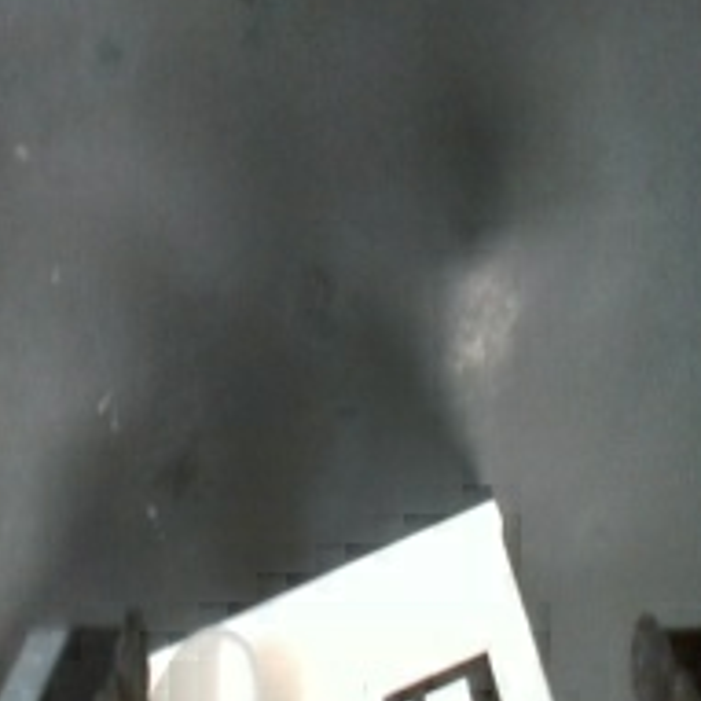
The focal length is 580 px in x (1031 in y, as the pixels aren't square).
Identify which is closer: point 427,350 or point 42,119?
point 42,119

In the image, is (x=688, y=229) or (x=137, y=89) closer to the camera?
(x=137, y=89)

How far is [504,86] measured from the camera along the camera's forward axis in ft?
0.325

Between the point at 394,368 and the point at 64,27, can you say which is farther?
the point at 394,368

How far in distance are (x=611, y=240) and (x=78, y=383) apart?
9.9 centimetres

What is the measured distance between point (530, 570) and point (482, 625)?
0.089ft

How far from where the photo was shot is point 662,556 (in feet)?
0.439

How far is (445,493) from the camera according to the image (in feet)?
0.396

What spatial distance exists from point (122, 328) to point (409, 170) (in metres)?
0.052

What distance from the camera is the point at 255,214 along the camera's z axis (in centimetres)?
9.9

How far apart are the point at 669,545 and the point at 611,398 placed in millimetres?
31

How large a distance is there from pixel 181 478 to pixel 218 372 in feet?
0.049

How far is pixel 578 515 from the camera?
0.417 feet

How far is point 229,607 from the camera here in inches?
4.75

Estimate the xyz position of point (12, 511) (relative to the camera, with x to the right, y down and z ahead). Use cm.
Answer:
(-6.3, 1.7, 10.8)

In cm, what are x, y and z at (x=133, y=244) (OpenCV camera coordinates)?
(-3.6, -1.0, 9.8)

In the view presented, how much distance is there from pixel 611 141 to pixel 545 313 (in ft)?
0.068

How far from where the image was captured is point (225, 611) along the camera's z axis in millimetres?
121

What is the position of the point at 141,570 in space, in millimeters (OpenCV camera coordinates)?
(-42, 25, 115)

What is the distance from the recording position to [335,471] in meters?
0.115

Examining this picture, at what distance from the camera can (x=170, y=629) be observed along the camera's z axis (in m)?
0.120
